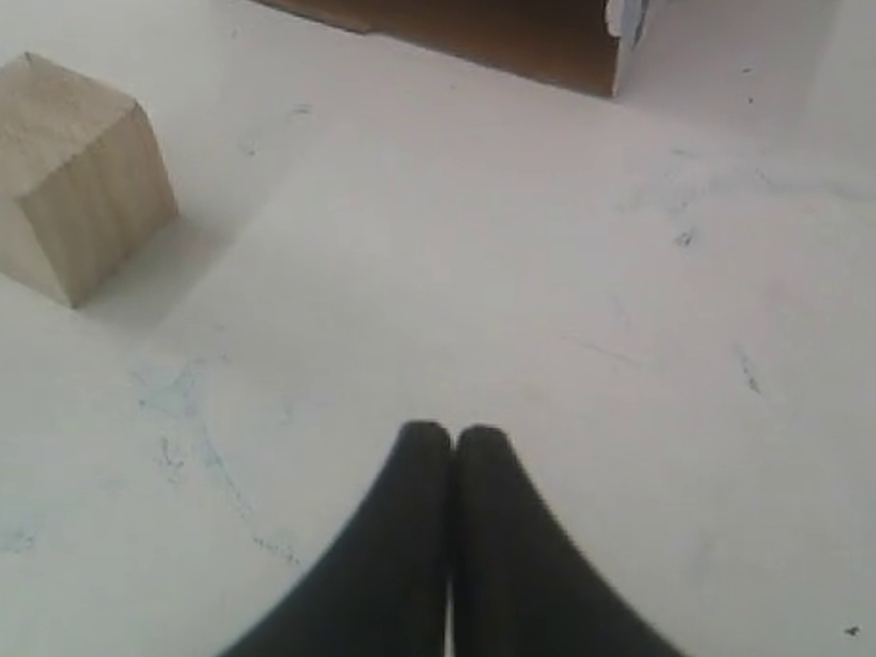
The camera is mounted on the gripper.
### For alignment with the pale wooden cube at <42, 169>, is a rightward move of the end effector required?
nope

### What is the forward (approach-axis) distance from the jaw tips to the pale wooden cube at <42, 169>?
roughly 0.220 m

